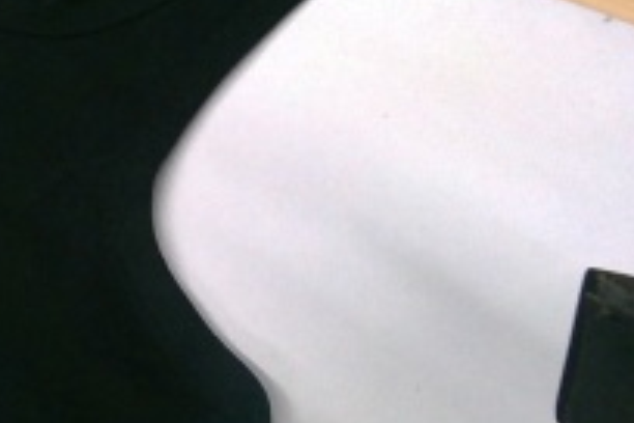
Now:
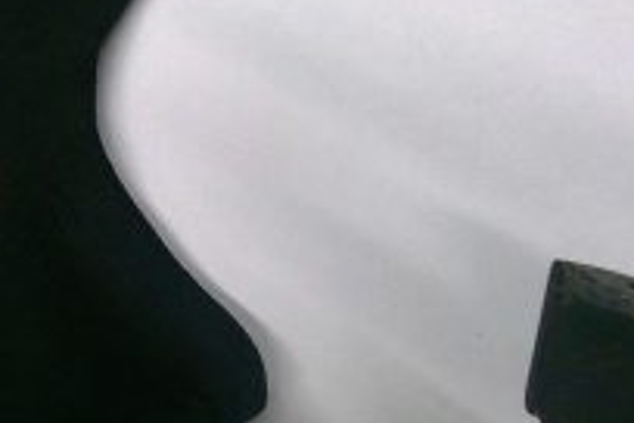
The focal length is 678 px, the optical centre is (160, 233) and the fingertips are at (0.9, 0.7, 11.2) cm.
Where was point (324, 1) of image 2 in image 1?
[317, 150]
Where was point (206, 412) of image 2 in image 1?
out of view
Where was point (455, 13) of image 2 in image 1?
[408, 164]
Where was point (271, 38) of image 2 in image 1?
[279, 174]
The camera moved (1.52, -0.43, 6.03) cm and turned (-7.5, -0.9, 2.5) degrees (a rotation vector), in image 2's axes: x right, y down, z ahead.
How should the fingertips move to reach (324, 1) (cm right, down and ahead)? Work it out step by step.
In image 1: (317, 150)
Lens distortion: small
Corrected for the turn = (317, 150) rotated by (7.5, 0.9, -2.5) degrees = (327, 50)
Disparity in y = 50 − 1 = 49 px
Pixels from centre = 50 − 233 = -183 px
Depth = (focal length × move down − pixels from centre × move ahead) ÷ disparity = (678 × (-0.43) − (-183) × 6.03) ÷ 49 = (-291.54 − (-1103.49)) ÷ 49 = 811.95 ÷ 49 = 16.6 cm
Right of the camera = (x − centre x) × depth ÷ focal length = (324 − 160) × 16.6 ÷ 678 = 4.0 cm
Down from the camera = (y − centre y) × depth ÷ focal length = (1 − 233) × 16.6 ÷ 678 = -5.7 cm
Offset = (right, down, depth) − fingertips = (4.0, -5.7, 16.6) − (0.9, 0.7, 11.2) = (3.1, -6.4, 5.4) cm
If I closed now, would that point be between the fingertips? no
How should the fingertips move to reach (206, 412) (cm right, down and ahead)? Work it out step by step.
In image 1: out of view, so can't triangulate
Depth by eye ≈ 12.6 cm
Right of the camera = (x − centre x) × depth ÷ focal length = (206 − 160) × 12.6 ÷ 678 = 0.9 cm
Down from the camera = (y − centre y) × depth ÷ focal length = (412 − 233) × 12.6 ÷ 678 = 3.3 cm
Offset = (right, down, depth) − fingertips = (0.9, 3.3, 12.6) − (0.9, 0.7, 11.2) = (0.0, 2.6, 1.4) cm
If I closed now, would that point be between the fingertips? no
